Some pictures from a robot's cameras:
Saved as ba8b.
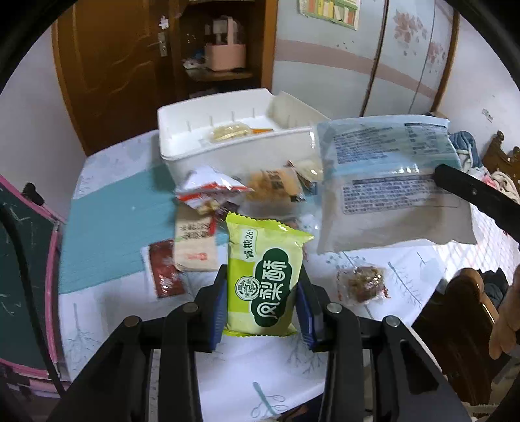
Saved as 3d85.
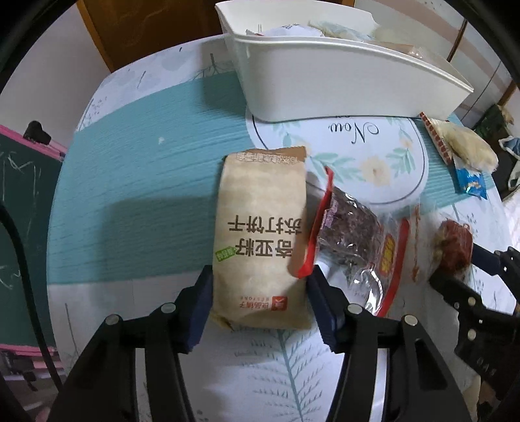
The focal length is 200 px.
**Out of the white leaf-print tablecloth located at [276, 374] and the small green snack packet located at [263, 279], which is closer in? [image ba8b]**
the small green snack packet

